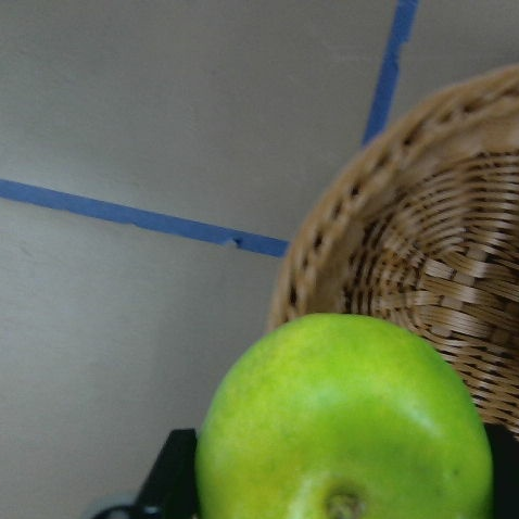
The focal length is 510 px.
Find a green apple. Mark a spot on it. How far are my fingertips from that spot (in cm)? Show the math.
Where the fingertips would meet: pixel (334, 442), depth ≈ 16.0 cm
Green apple: pixel (342, 420), depth ≈ 12.8 cm
Forward = object depth - fingertip depth = 12.8 - 16.0 = -3.2 cm
Right of the fingertips ≈ 0.0 cm
Down from the fingertips ≈ -1.7 cm
Distance = √(forward² + right² + down²) = √((-3.2)² + 0.0² + (-1.7)²) = 3.6 cm
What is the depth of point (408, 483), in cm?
12.6
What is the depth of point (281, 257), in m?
0.280
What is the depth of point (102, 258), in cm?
27.9
